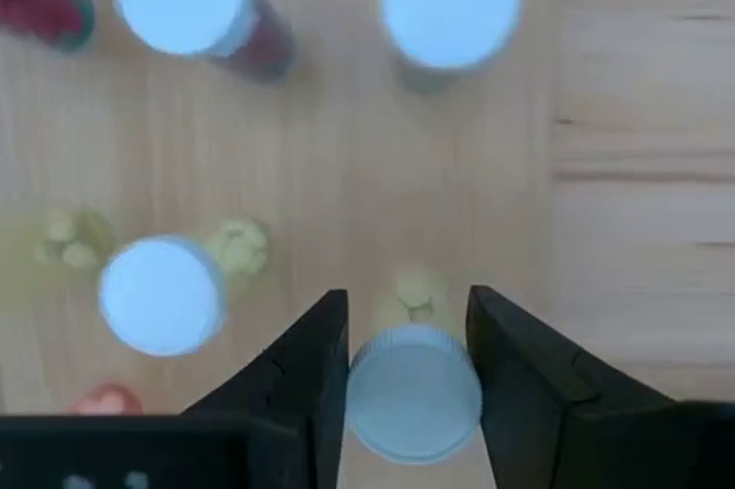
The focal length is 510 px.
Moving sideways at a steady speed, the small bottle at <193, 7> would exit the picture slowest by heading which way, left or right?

right

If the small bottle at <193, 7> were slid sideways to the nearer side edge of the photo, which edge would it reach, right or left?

left

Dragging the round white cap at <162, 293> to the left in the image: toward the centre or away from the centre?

away from the centre

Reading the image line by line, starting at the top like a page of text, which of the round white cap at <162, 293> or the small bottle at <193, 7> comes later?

the round white cap

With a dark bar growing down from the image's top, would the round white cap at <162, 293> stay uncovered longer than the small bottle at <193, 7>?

yes

